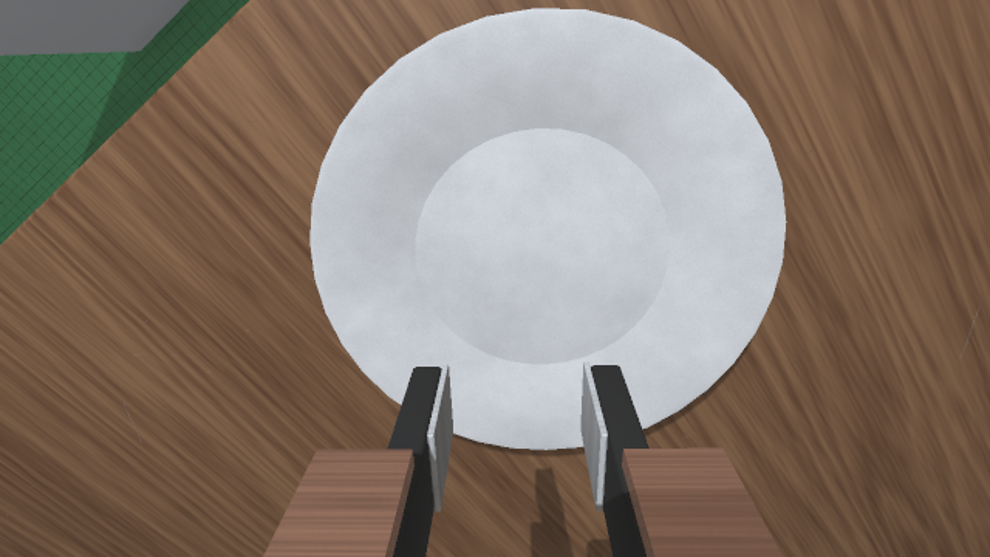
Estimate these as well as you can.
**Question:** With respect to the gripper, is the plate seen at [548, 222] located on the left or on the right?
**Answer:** Right!

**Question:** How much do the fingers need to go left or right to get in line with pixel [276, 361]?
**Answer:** Probably 13.4 centimeters left.

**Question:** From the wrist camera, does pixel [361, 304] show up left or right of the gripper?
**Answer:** Left, judging by the image.

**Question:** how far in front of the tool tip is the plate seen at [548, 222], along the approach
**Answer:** Approx. 13.1 centimeters.

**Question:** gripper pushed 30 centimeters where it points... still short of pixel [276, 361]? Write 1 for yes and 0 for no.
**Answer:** 0

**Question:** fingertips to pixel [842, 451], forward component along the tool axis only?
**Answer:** Pixel [842, 451]: 13.8 centimeters.

